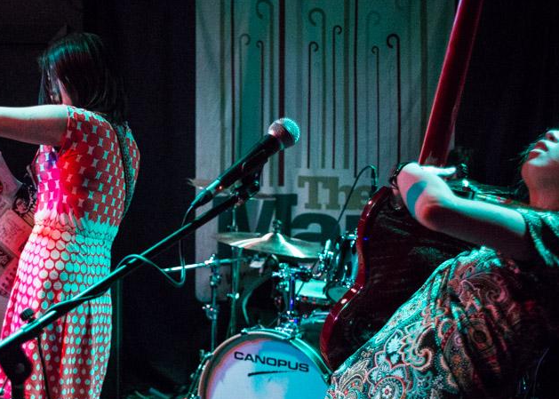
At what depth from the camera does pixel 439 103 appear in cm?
167

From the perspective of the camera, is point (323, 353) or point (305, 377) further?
point (305, 377)

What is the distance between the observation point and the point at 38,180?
248cm

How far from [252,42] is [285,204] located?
983 millimetres

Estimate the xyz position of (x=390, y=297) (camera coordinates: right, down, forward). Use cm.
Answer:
(25, 22, 180)

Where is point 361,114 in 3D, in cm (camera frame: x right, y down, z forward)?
(47, -50, 470)

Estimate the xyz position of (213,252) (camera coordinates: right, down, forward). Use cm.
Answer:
(-40, 32, 468)

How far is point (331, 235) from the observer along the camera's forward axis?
4724 millimetres

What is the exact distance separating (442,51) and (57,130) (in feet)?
9.95

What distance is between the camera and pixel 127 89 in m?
4.59

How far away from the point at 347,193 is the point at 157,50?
1415mm

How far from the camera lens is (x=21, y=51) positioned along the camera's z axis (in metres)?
4.39

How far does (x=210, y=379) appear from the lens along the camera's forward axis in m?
3.75

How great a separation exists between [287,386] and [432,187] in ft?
7.42

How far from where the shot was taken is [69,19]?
14.4 ft

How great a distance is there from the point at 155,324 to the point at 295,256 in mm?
1553

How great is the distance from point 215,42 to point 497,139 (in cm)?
171

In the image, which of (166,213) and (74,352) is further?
(166,213)

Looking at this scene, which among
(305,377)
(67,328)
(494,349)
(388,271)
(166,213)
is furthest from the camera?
(166,213)

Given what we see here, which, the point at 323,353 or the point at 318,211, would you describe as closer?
the point at 323,353

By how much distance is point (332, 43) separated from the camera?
4.68m

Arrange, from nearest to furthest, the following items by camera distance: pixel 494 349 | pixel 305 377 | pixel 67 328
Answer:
pixel 494 349 < pixel 67 328 < pixel 305 377

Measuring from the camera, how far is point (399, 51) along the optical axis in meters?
4.69
